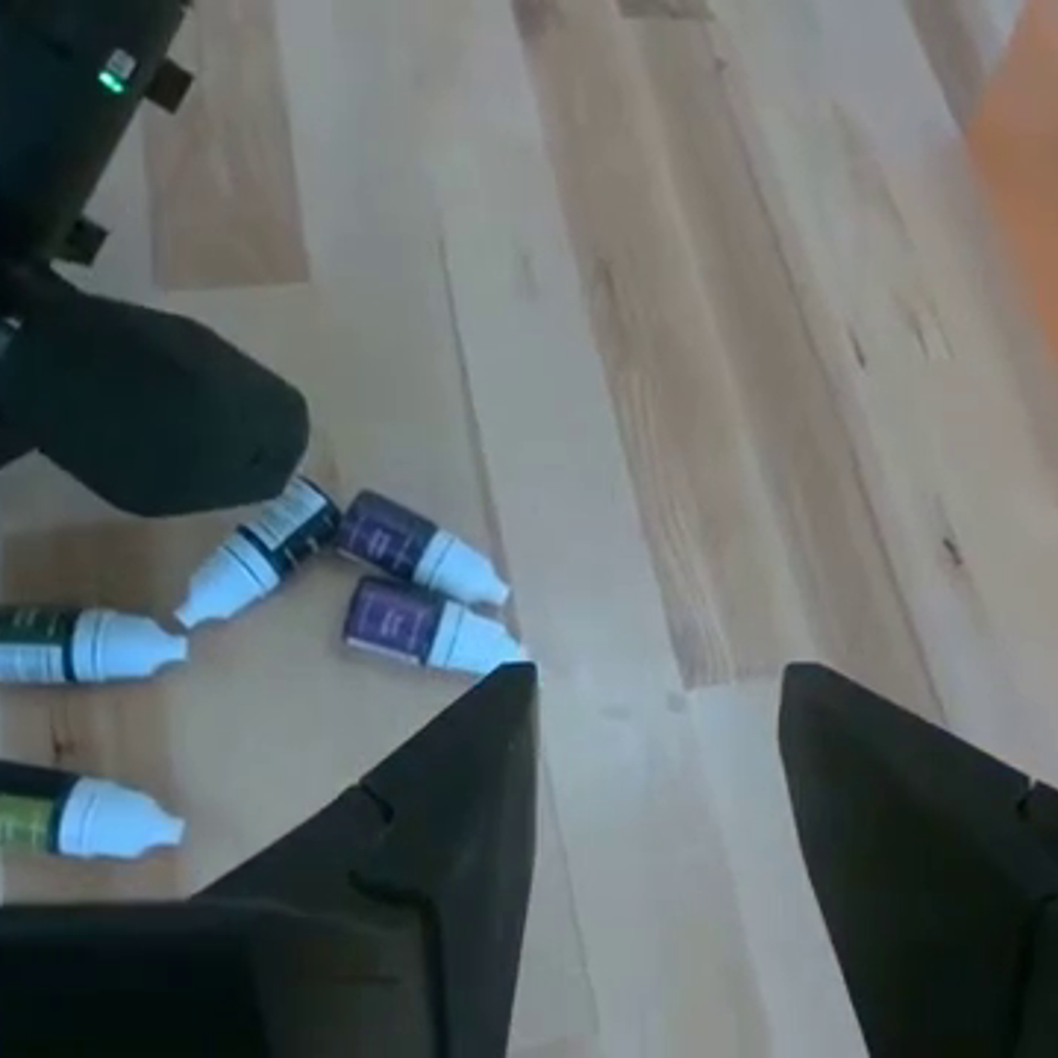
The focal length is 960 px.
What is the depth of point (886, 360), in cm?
33.5
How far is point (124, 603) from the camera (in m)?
0.252
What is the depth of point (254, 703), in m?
0.249
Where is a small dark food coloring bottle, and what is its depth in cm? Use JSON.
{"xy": [27, 809], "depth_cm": 21.3}
